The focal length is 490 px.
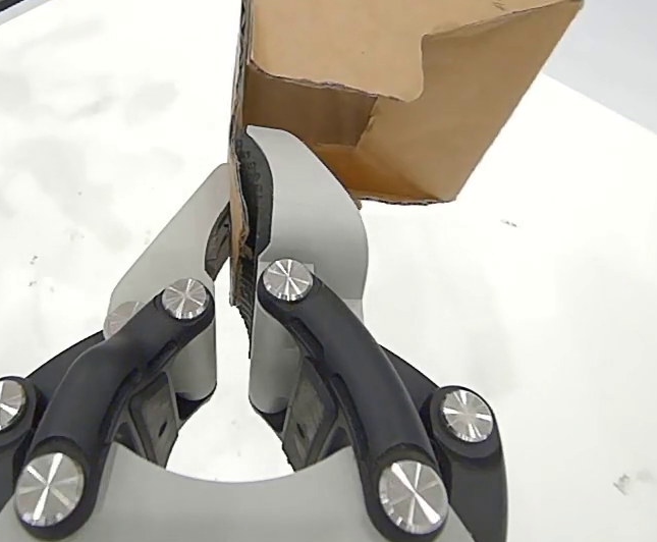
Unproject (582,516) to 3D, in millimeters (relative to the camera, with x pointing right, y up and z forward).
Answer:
(124, -121, 290)

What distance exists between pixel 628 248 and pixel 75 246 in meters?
0.395

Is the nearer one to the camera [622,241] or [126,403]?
[126,403]

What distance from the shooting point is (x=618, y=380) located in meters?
0.319

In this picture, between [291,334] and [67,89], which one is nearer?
[291,334]

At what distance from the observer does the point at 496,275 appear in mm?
350

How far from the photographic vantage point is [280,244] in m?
0.097

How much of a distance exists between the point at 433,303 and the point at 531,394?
0.240ft

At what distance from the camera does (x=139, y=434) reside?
0.256 feet

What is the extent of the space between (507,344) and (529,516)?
0.287 ft

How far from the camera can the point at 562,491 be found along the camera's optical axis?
0.966ft

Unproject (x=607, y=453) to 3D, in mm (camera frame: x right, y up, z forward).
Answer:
(145, -96, 302)

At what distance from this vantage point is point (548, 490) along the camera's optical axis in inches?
11.61

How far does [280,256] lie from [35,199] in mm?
378

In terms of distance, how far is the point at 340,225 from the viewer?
10.1 centimetres

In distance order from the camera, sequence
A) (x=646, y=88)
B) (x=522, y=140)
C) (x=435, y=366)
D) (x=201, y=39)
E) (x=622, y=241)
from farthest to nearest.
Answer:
(x=646, y=88)
(x=201, y=39)
(x=522, y=140)
(x=622, y=241)
(x=435, y=366)

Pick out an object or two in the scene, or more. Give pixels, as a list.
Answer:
- carton (401, 22)

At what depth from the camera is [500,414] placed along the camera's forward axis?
12.26 inches
